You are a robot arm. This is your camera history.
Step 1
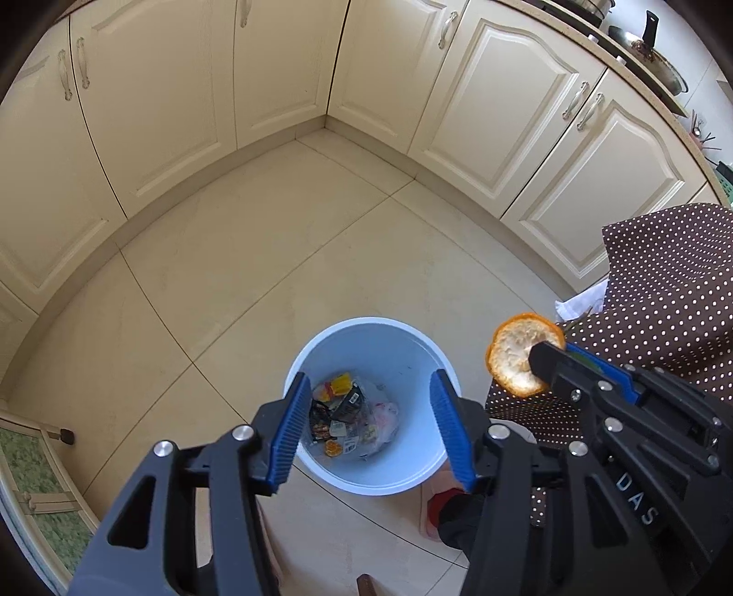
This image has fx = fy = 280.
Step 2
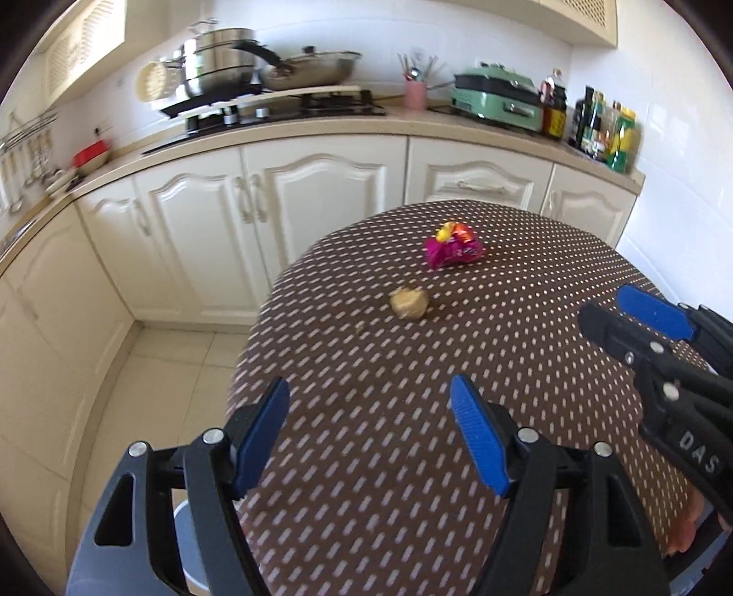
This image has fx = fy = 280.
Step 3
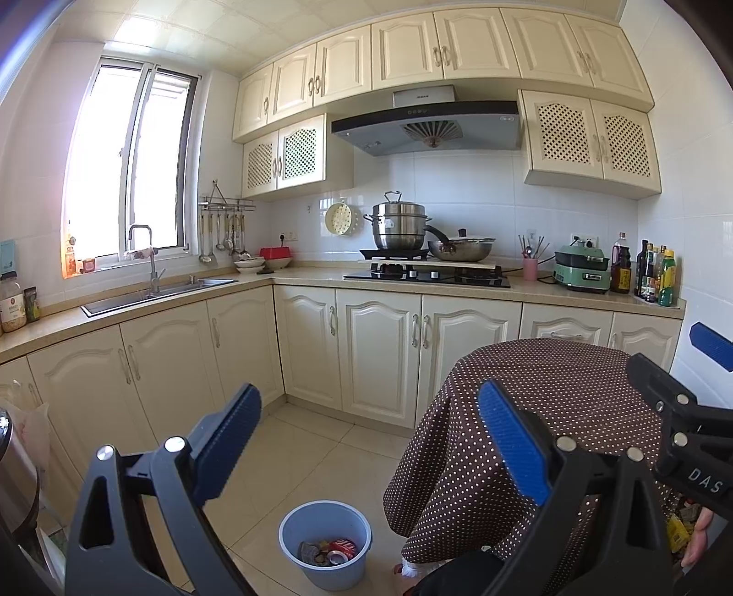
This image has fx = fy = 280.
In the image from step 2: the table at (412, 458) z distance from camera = 5.6 inches.
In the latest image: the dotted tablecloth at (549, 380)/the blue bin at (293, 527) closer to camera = The dotted tablecloth.
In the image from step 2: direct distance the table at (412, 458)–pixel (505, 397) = 3.1 inches.
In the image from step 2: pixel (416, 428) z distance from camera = 6.2 inches.
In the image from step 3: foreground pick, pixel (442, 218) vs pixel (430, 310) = Pixel (430, 310).
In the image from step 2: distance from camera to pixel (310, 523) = 4.5 inches.
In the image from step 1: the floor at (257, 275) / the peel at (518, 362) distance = 26.3 inches.
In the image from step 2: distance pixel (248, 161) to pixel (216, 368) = 30.6 inches.
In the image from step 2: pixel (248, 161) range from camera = 23.2 inches.
